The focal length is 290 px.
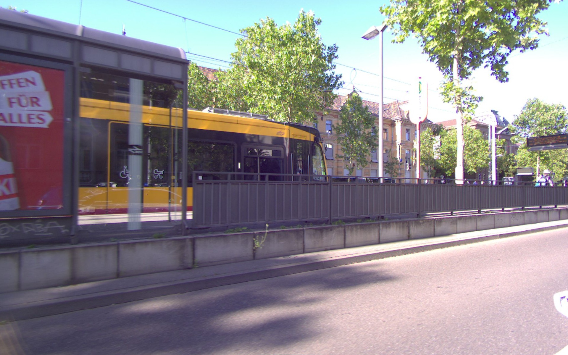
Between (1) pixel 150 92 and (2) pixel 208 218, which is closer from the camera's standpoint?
(2) pixel 208 218

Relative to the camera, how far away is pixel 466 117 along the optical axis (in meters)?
9.97

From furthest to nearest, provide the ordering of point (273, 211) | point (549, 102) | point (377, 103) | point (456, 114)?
point (549, 102), point (456, 114), point (377, 103), point (273, 211)

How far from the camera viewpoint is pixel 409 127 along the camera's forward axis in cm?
5920

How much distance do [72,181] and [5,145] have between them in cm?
76

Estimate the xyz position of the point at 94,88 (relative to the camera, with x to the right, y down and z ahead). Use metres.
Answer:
(-3.55, -1.62, 5.39)

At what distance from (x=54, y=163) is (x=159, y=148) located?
414 cm

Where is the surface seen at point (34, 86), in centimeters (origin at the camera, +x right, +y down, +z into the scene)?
(-307, -110, 355)

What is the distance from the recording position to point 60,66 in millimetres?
3664

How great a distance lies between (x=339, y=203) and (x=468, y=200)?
4.97m

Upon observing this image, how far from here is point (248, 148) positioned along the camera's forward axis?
11573 millimetres

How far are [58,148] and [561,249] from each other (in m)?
9.35

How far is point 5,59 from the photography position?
3.43 meters

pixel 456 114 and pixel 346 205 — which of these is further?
pixel 456 114

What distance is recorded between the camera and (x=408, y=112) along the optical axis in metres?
7.91

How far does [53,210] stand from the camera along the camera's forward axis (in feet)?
12.1

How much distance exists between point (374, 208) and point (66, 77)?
592cm

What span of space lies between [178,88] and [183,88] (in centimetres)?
12

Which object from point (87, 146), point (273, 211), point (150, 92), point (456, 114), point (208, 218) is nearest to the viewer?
point (87, 146)

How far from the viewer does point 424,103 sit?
7552 mm

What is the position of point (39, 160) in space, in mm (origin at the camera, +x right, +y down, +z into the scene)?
(-3038, -230, 3587)

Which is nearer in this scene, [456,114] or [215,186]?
[215,186]

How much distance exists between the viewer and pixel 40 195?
11.8ft
